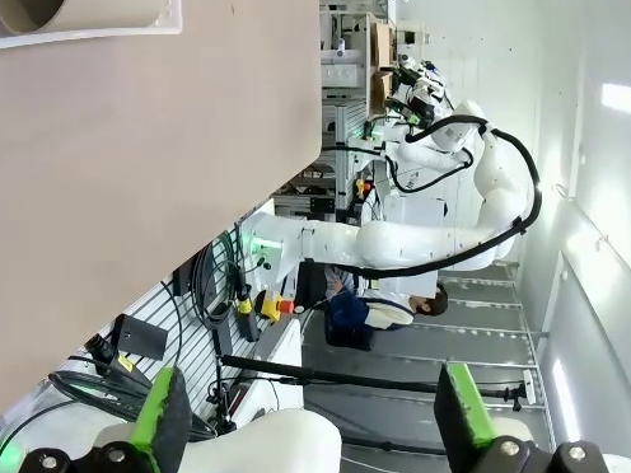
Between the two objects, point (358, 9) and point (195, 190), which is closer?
point (195, 190)

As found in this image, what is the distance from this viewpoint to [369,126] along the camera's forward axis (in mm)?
2737

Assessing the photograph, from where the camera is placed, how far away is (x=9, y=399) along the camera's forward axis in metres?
0.32

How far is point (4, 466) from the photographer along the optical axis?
1.388 feet

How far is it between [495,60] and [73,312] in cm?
490.2

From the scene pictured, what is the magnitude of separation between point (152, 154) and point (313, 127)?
0.72 m

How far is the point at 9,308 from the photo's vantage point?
1.075ft

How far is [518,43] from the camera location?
4246mm

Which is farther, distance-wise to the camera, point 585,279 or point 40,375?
point 585,279

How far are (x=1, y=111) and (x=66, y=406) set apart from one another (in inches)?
15.34

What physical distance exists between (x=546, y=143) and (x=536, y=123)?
12.39 inches

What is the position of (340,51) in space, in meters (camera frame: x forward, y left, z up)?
(3.043, -0.178, 1.291)

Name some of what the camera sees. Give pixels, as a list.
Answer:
- basket (51, 36)

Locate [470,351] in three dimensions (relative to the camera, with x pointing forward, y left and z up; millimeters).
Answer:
(4023, -1437, -1059)

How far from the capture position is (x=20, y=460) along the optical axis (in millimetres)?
438

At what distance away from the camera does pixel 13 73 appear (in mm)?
304

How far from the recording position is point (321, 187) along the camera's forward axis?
2899 millimetres

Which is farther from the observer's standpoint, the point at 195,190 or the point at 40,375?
the point at 195,190
